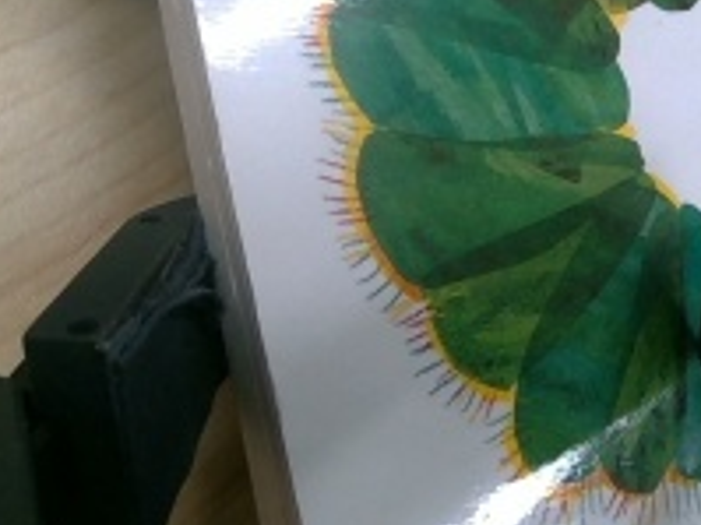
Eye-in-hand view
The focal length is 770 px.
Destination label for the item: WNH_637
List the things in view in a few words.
Caterpillar book, black gripper part, wooden surface

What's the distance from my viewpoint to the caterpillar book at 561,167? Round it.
roughly 4 inches

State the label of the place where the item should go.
WNH_637

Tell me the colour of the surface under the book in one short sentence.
The surface is light tan.

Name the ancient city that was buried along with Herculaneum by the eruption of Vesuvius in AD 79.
Pompeii

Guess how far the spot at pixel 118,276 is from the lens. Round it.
roughly 3 inches

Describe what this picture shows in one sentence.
A close-up, slightly blurry view shows a glossy white book with a green caterpillar illustration on a light wooden surface, with a black gripper part at the left edge.

